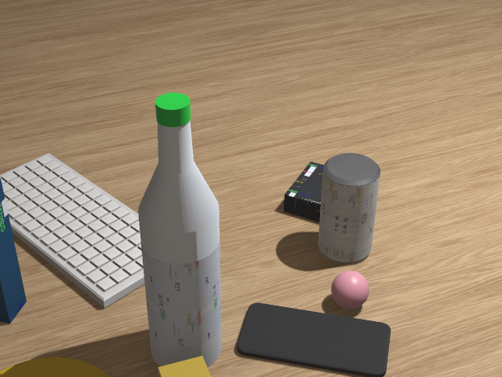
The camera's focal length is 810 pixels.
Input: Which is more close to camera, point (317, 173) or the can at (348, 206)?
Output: I'd say the can at (348, 206).
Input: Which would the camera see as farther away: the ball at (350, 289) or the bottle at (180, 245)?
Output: Probably the ball.
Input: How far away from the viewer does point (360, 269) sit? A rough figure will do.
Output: Its depth is about 0.97 meters.
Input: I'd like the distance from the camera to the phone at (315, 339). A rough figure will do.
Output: 0.87 meters from the camera.
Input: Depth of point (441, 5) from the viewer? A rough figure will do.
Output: 1.63 meters, roughly.
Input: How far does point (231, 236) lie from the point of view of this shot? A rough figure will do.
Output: I'd estimate 1.02 meters.
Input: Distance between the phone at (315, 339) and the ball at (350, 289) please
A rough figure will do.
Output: My estimate is 0.07 meters.
